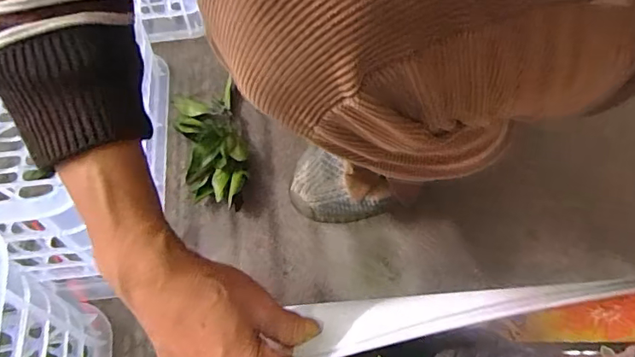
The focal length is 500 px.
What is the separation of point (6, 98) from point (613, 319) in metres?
0.450

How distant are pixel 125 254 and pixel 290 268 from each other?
0.789 feet

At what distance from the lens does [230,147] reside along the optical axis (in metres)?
0.520

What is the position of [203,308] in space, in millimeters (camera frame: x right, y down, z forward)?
(-61, 70, 265)

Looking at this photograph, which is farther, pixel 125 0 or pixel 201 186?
pixel 201 186

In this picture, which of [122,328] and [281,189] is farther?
[281,189]

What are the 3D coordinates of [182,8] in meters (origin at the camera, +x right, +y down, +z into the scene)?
(-0.163, -0.205, 0.599)

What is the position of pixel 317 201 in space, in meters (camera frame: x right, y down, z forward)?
(0.000, 0.023, 0.483)

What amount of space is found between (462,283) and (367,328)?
0.180m

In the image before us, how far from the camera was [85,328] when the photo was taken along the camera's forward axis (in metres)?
0.412

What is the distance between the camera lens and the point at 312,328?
319 mm

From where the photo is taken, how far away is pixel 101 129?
256mm

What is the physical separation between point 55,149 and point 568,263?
17.23 inches

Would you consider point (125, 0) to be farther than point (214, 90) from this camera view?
No

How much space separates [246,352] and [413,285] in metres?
0.230

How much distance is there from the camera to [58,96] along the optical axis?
25.1 centimetres

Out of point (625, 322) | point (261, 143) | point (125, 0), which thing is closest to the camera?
point (125, 0)

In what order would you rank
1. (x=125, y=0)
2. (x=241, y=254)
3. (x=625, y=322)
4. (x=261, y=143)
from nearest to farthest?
(x=125, y=0)
(x=625, y=322)
(x=241, y=254)
(x=261, y=143)

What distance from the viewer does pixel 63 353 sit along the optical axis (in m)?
0.359

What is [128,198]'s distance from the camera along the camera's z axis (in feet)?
0.846

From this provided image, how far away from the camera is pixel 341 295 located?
46.5cm

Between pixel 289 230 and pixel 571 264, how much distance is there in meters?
0.270

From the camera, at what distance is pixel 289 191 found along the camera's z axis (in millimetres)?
510
